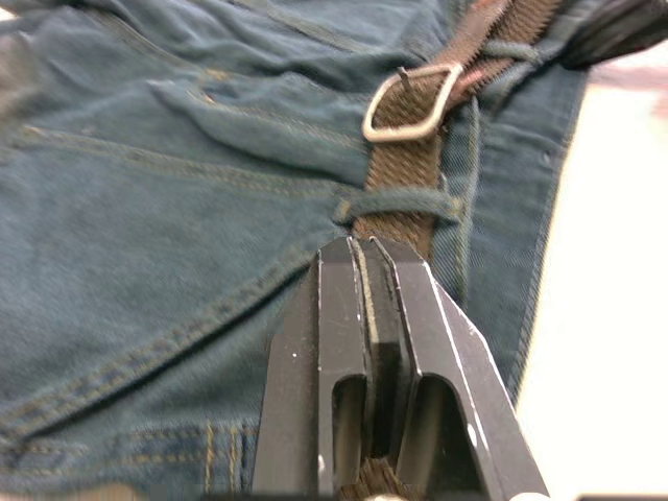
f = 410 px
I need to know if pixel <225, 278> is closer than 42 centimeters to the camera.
yes
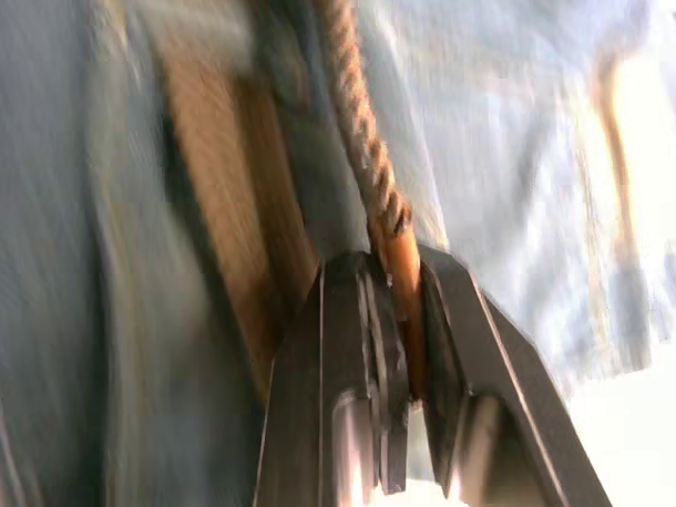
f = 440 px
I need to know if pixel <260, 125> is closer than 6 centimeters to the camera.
no
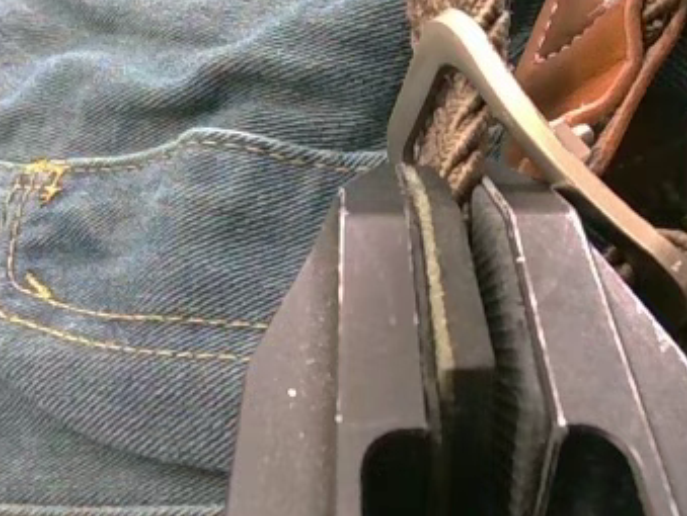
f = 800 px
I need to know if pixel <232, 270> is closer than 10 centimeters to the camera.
no
